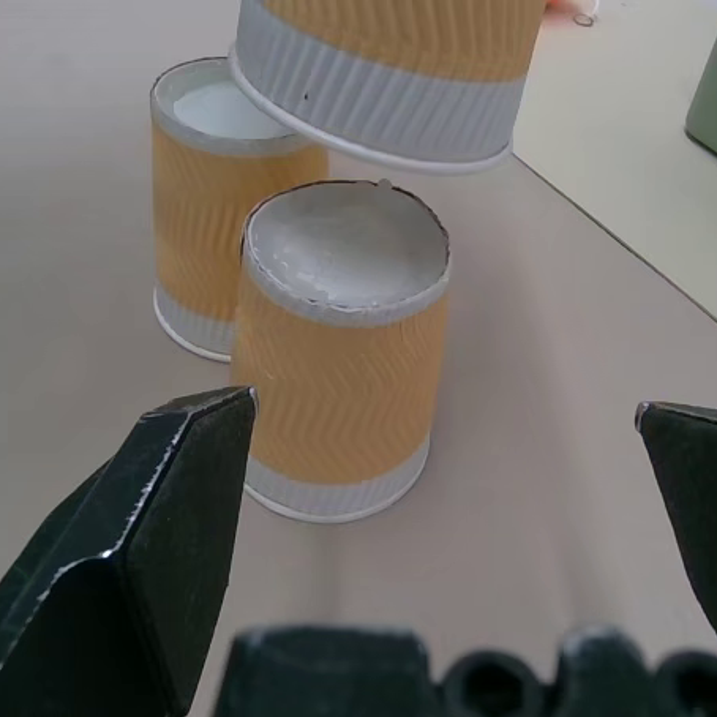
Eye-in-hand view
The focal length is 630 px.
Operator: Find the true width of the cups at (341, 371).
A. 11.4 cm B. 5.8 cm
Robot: B
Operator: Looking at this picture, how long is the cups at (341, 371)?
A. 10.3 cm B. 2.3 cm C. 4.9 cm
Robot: A
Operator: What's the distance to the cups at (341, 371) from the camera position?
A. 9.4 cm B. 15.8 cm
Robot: B
